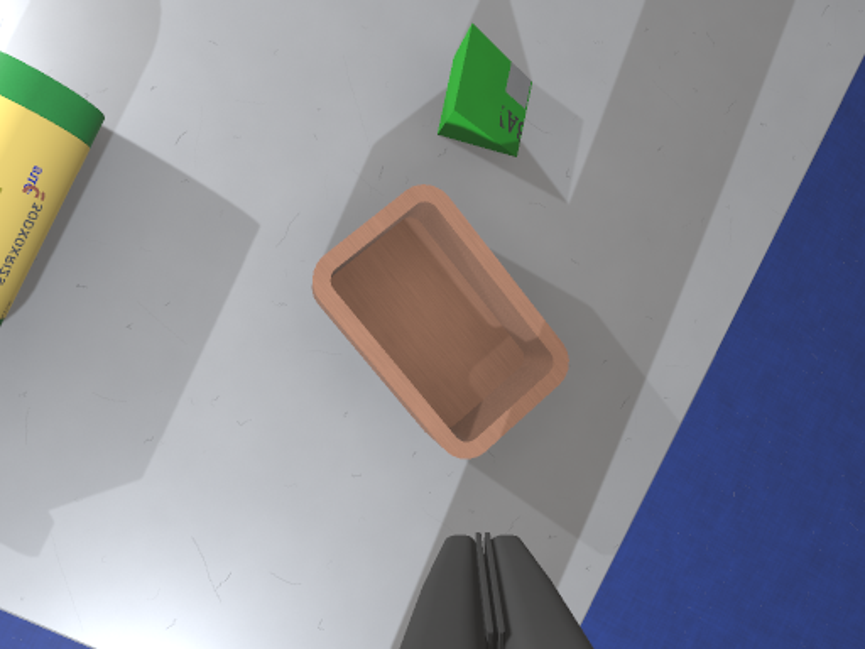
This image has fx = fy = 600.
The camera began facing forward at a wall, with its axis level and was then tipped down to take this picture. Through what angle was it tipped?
78°
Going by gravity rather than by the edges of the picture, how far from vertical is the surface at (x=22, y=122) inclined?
60°
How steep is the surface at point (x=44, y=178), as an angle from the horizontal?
64°
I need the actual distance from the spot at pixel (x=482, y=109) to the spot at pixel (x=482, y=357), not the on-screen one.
12 cm
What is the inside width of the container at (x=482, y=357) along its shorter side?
6 cm
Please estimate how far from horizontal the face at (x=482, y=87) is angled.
39°
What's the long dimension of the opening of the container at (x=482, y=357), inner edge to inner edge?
10 cm
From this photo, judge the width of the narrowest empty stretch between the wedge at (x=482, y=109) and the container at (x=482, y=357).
4 cm
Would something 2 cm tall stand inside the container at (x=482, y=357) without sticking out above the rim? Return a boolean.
true
